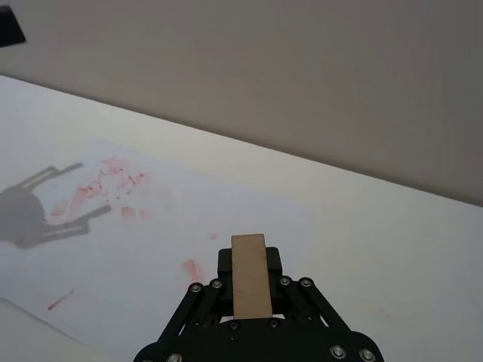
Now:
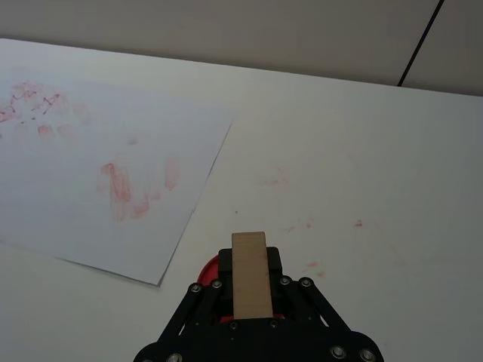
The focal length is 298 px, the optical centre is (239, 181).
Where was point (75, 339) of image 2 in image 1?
out of view
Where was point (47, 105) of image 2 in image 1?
[132, 185]
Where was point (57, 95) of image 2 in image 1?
[142, 175]
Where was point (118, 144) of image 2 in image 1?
[198, 239]
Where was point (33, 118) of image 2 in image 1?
[118, 196]
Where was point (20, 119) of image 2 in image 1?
[106, 196]
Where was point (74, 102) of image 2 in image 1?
[157, 184]
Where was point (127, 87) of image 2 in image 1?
[208, 175]
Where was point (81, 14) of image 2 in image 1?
[173, 99]
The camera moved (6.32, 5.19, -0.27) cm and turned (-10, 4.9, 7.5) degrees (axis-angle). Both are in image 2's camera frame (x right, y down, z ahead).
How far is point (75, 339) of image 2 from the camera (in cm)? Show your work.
In image 1: out of view, so can't triangulate
Depth ≈ 20.6 cm
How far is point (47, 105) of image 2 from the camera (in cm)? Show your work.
In image 1: (132, 185)
Lens distortion: small
With the camera's turn undone = (132, 185) rotated by (10, -4.9, -7.5) degrees = (99, 148)
Shift in x = 99 − 47 = 52 px
Pixels from centre = 99 − 239 = -140 px
Depth = (focal length × move right − pixels from centre × move ahead) ÷ shift = (298 × 6.32 − (-140) × (-0.27)) ÷ 52 = (1883.36 − 37.8) ÷ 52 = 1845.56 ÷ 52 = 35.5 cm
